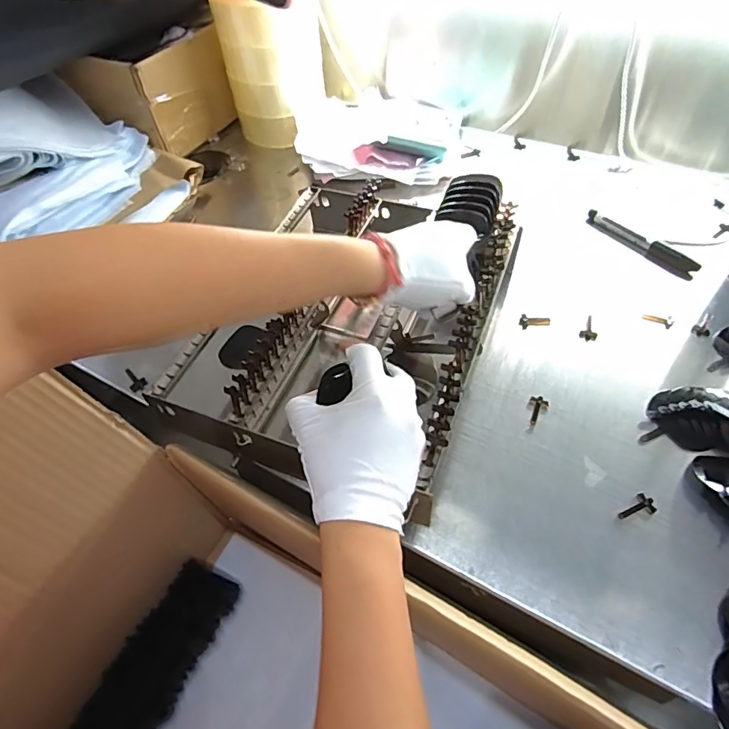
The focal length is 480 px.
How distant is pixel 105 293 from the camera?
0.788 feet

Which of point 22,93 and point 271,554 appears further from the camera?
point 22,93

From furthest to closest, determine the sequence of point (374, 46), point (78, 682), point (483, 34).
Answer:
point (374, 46)
point (483, 34)
point (78, 682)

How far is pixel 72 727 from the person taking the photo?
389mm

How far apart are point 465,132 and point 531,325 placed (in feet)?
1.302

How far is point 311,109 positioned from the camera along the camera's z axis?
71.5 centimetres

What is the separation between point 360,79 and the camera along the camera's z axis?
83.2 centimetres

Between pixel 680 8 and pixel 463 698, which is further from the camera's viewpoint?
pixel 680 8

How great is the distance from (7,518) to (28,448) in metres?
0.046

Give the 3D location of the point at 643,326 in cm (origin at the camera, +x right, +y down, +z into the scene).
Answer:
(28.0, -3.8, 48.0)

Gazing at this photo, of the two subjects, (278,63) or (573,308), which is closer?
(573,308)

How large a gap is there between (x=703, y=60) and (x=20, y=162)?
33.94 inches

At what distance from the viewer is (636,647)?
0.319 metres

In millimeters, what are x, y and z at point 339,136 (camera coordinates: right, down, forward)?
(-40, -362, 759)

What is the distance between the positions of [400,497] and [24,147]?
1.887 ft

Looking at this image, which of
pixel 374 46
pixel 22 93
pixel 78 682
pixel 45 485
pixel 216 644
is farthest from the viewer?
pixel 374 46

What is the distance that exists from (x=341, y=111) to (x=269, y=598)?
2.246 feet

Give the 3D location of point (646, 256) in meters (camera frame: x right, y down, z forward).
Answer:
(0.319, -0.122, 0.541)

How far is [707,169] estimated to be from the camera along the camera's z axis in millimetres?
649

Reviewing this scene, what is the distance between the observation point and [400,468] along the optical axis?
30.4 centimetres

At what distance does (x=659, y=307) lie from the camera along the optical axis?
0.497m

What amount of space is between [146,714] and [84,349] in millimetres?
329

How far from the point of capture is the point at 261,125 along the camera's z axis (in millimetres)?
712
